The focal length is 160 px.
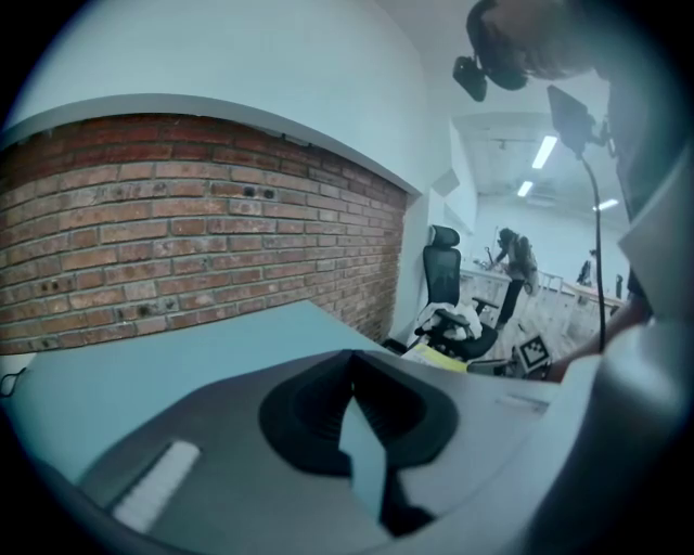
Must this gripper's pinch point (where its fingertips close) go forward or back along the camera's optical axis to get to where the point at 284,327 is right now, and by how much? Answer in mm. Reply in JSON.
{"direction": "forward", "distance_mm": 395}

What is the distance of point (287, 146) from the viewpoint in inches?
20.17

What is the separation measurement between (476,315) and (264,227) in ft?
4.61

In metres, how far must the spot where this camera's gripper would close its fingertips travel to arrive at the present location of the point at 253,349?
0.41

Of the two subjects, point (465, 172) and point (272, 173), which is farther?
point (465, 172)

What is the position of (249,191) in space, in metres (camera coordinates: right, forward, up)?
(-0.335, 0.469, 0.270)

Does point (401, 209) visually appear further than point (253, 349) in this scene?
Yes

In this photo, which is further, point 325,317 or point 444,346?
point 444,346

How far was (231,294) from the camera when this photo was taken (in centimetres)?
49.3

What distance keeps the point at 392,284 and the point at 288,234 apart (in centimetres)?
93.9

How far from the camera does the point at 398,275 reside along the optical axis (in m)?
1.36

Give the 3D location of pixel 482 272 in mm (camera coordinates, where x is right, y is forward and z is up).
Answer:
(1702, 1775, -14)

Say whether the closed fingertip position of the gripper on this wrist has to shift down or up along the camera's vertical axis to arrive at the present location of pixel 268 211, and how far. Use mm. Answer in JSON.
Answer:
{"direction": "up", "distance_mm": 267}

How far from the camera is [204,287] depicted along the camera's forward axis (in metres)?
0.42

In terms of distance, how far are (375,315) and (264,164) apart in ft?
3.77

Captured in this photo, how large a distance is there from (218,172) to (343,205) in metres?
0.54

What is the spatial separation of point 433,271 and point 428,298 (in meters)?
0.20

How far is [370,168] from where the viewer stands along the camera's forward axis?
0.76 meters

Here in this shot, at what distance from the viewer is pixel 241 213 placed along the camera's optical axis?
0.47 meters

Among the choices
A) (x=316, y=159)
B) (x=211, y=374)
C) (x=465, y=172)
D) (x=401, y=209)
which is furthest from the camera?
(x=465, y=172)

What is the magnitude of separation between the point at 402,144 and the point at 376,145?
28.7cm

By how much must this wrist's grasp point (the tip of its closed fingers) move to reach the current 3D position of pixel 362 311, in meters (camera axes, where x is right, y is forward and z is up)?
(0.080, 0.973, -0.217)

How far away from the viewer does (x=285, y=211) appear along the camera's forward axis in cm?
57.9

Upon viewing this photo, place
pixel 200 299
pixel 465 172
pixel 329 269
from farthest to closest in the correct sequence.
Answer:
pixel 465 172 → pixel 329 269 → pixel 200 299

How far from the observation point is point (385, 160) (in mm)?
723

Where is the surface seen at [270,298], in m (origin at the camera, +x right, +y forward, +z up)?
(-0.312, 0.604, -0.107)

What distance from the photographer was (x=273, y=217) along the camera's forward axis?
0.55m
